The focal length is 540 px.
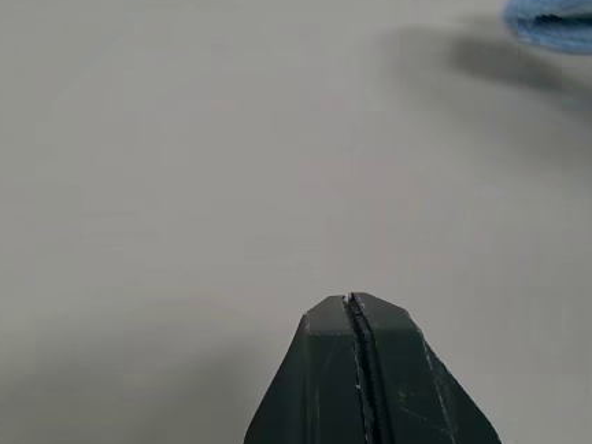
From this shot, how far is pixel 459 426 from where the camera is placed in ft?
0.204

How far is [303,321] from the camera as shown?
83mm

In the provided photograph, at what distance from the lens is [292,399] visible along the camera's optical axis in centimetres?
6.7

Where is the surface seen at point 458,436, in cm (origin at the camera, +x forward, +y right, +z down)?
(6.1, 1.9, 2.5)

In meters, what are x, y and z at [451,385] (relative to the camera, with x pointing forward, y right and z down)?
(0.068, 0.020, 0.021)

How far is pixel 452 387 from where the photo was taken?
6.7cm

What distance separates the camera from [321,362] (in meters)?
0.071

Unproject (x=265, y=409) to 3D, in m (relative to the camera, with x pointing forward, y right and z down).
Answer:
(0.067, -0.004, 0.024)

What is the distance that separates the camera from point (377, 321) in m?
0.078

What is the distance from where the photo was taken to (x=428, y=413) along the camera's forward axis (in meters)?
0.063

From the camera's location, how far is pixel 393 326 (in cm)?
7.6

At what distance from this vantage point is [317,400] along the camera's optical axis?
0.065 m
